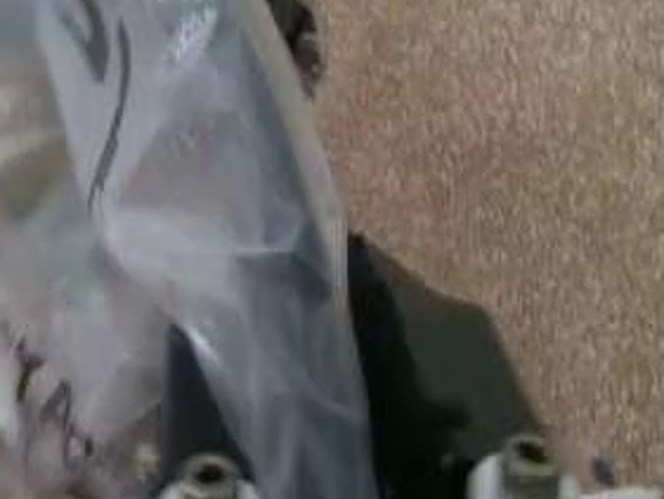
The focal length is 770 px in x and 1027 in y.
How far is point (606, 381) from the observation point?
321mm

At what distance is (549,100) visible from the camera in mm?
356

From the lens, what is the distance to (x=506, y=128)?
361 millimetres

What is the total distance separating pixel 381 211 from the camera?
37.3 cm

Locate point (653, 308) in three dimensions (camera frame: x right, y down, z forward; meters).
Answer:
(0.126, 0.018, 0.321)

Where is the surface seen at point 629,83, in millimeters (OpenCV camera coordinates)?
(124, -52, 345)

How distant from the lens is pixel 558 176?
1.139 ft

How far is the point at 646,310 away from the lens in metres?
0.32

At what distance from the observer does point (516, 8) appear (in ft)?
1.22

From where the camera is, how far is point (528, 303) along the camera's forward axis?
33.9cm

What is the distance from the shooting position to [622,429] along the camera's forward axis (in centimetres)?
31.4

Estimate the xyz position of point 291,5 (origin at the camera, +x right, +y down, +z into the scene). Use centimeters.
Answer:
(-2.3, -9.8, 41.6)
